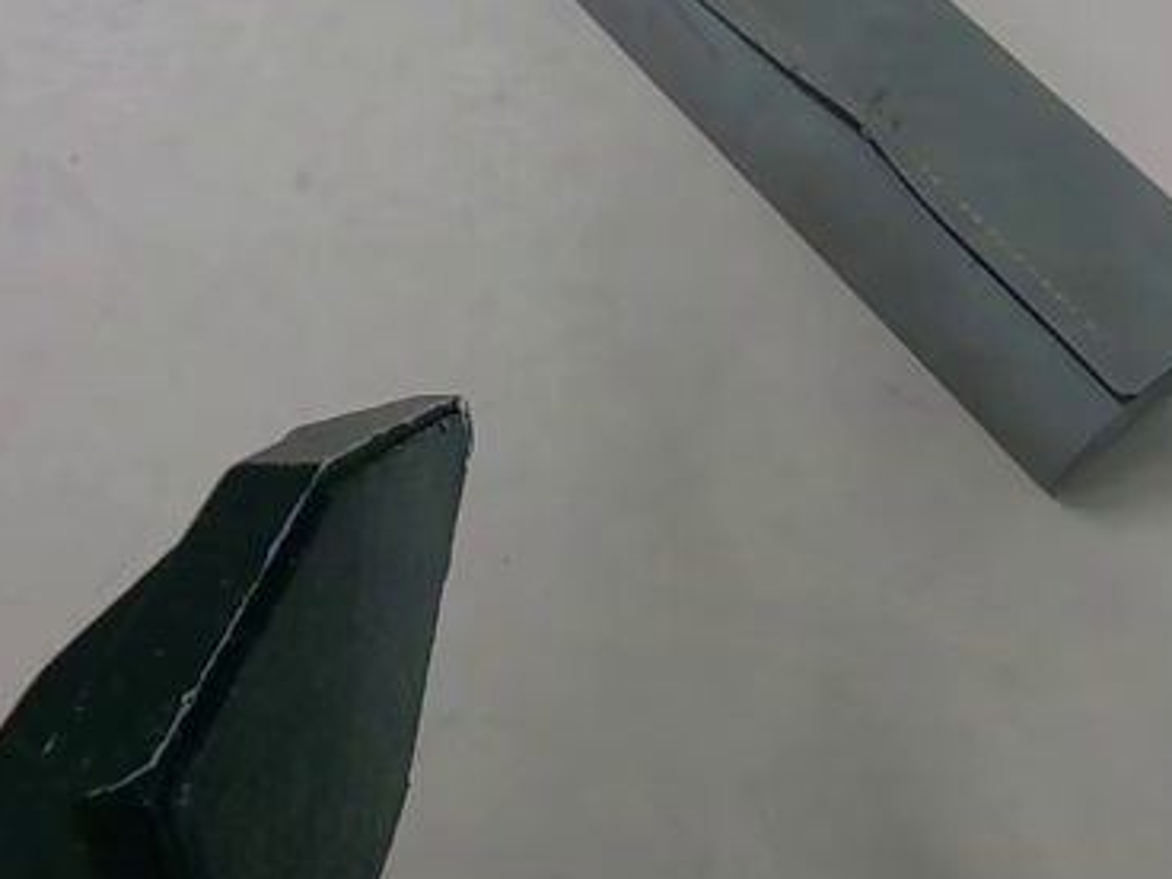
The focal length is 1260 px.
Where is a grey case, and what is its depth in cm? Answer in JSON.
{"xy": [985, 221], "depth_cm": 21.8}
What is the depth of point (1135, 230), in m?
0.22
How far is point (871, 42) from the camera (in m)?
0.24
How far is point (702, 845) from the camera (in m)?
0.18
